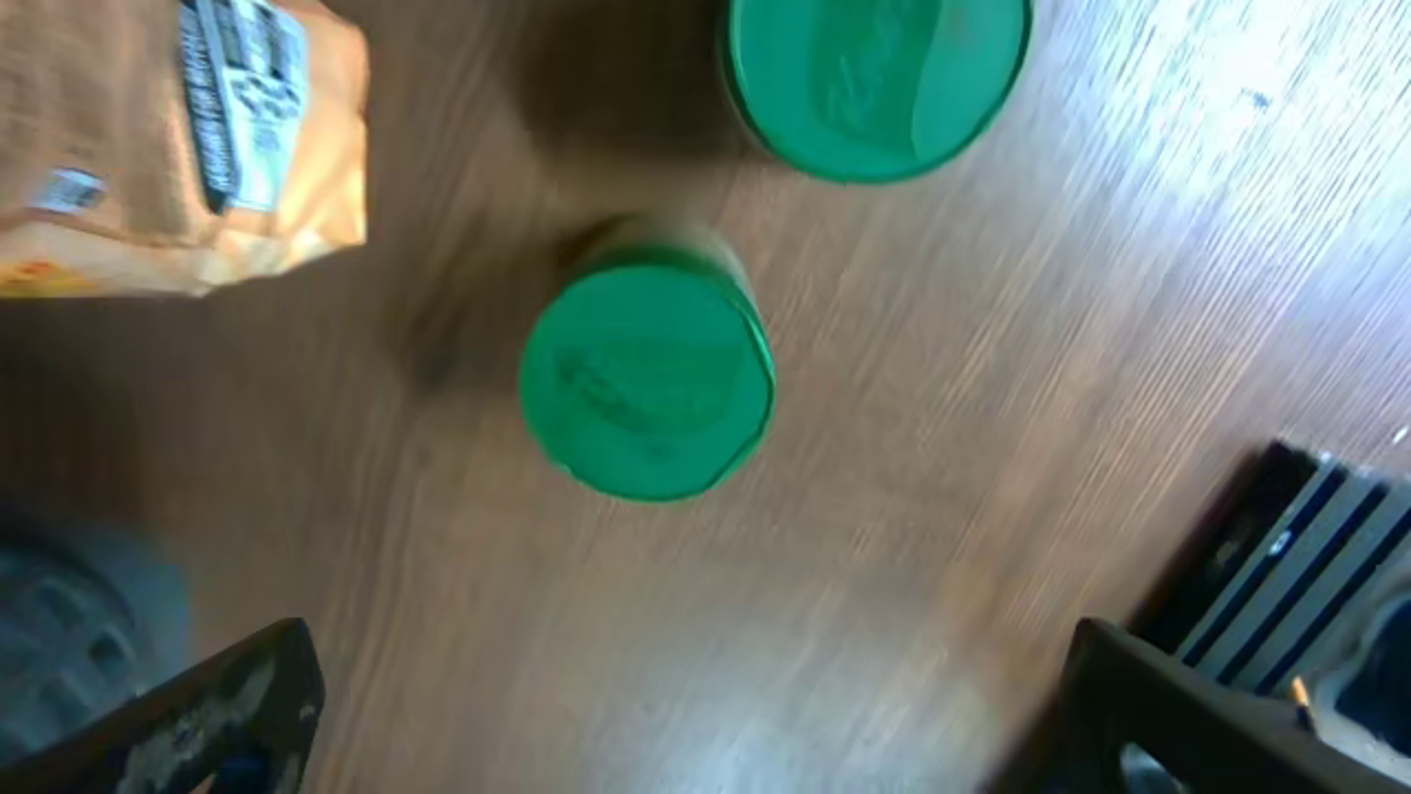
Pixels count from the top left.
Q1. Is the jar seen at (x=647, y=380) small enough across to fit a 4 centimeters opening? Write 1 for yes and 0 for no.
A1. 0

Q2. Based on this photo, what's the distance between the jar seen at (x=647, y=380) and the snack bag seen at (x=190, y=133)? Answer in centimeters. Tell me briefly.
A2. It comes to 12 centimeters.

